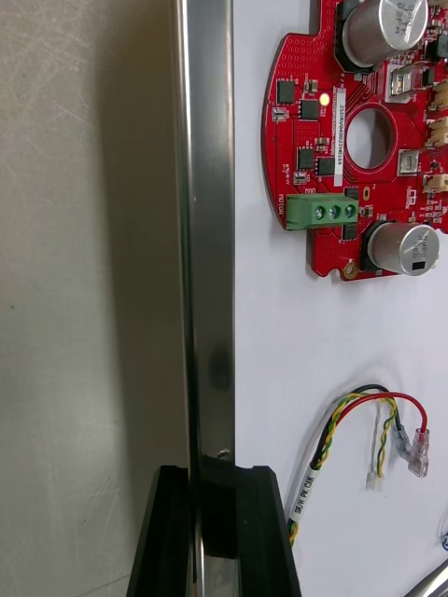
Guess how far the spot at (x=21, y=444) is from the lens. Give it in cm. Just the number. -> 10.9
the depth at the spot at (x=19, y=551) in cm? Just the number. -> 11.6
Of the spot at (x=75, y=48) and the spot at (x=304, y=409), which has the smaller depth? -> spot at (x=75, y=48)
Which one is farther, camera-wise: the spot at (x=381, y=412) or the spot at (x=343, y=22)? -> spot at (x=381, y=412)
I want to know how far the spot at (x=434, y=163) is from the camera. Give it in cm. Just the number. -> 14.8
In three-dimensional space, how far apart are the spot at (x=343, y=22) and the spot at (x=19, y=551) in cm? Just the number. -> 20.4
